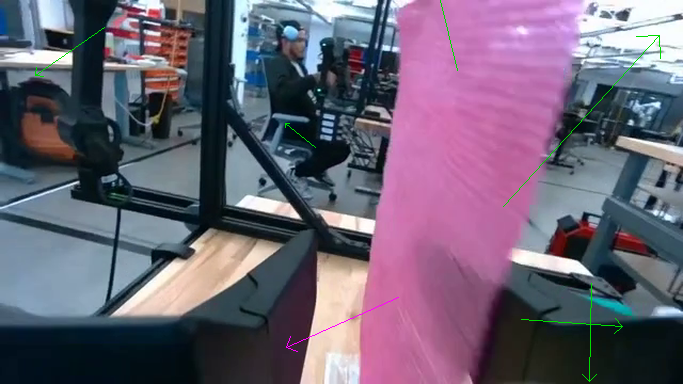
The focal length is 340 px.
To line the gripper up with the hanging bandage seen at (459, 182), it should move 1.7 cm to the right and 2.9 cm up.
